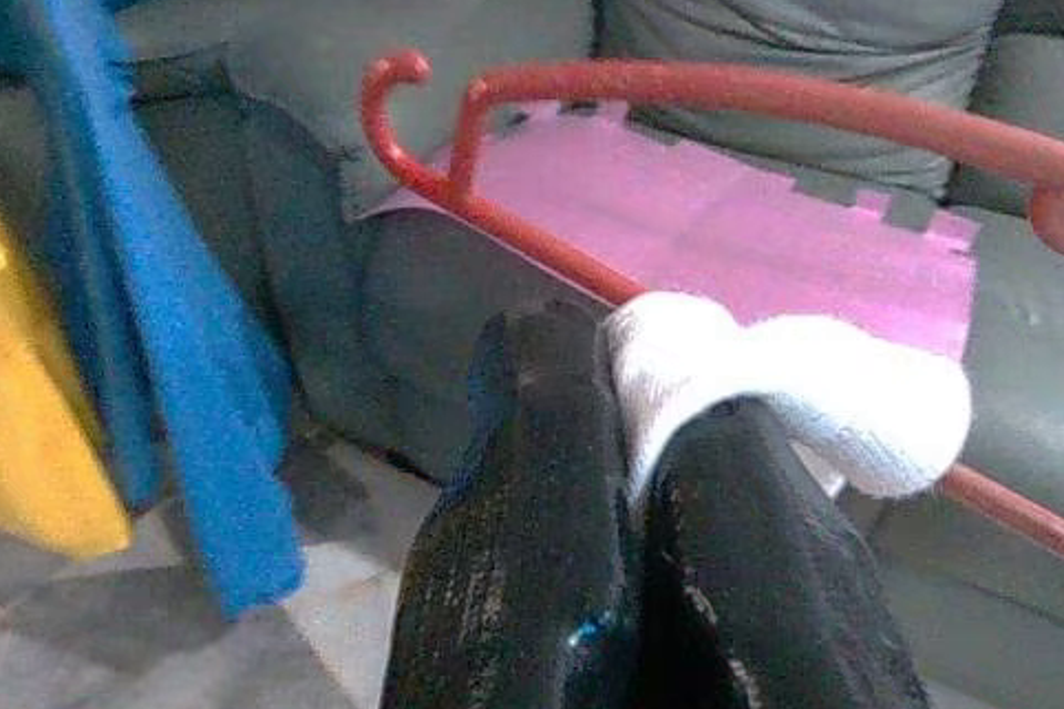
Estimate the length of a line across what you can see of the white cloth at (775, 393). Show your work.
Physical span ≈ 3.3 cm
Opposite edges: (617, 389), (970, 399)
Span in pixels = sqrt((970 - 617)^2 + (399 - 389)^2) = 353 px
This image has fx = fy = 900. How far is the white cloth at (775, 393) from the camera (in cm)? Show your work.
Depth = focal length * physical span / span in pixels = 900 * 3.3 / 353 = 8.4 cm
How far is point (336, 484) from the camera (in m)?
1.11
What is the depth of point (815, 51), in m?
1.10
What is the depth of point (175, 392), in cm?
72.9
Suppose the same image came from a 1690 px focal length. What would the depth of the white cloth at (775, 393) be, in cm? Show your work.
Depth = focal length * physical span / span in pixels = 1690 * 3.3 / 353 = 15.8 cm
